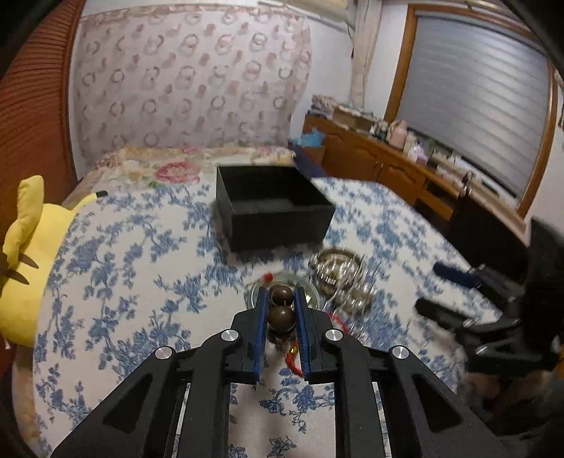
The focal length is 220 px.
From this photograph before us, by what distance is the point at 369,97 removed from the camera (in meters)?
1.765

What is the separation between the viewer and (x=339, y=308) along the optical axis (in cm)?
21.5

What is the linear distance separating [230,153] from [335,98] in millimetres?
1649

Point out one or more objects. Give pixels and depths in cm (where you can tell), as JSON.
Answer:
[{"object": "brown bead string", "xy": [281, 317]}, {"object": "black box", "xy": [275, 226], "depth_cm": 24.3}]

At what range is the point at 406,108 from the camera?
1502mm

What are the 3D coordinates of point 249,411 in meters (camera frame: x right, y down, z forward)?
(-0.024, 0.130, 0.125)

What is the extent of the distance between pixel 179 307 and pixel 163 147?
207.3cm

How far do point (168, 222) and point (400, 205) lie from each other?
48.3 centimetres

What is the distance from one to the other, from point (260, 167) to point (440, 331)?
0.348 m

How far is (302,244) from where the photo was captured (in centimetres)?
28.5

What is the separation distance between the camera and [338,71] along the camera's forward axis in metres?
1.850

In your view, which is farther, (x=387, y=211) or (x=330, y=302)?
(x=387, y=211)

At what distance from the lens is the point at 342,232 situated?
0.323 meters

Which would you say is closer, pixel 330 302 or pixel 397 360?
pixel 397 360

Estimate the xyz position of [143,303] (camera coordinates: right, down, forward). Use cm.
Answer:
(-13.4, 6.1, 17.4)

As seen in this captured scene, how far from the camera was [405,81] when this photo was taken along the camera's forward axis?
1.391 meters

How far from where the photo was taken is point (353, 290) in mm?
213

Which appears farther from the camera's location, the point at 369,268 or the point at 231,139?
the point at 231,139
